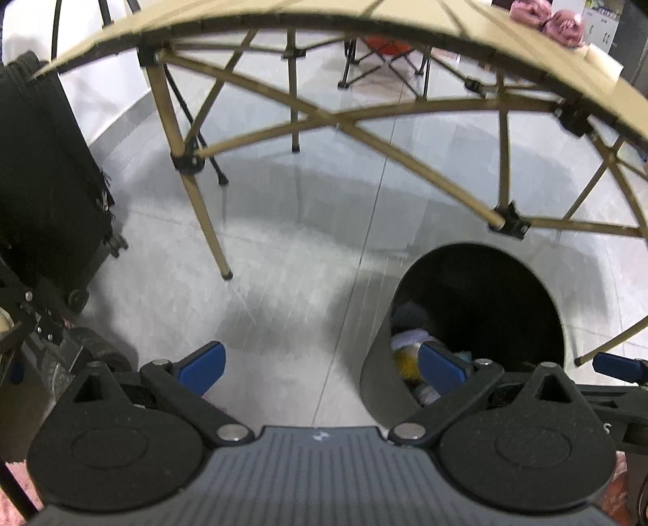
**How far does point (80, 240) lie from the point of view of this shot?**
48.8 cm

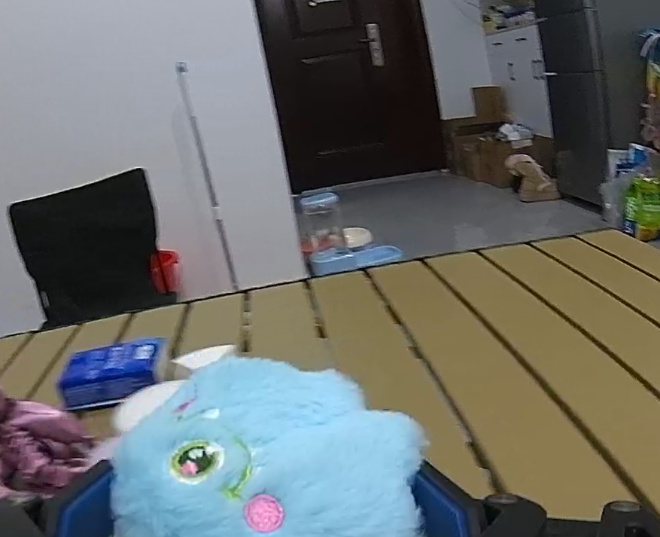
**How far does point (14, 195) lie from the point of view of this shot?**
160.9 cm

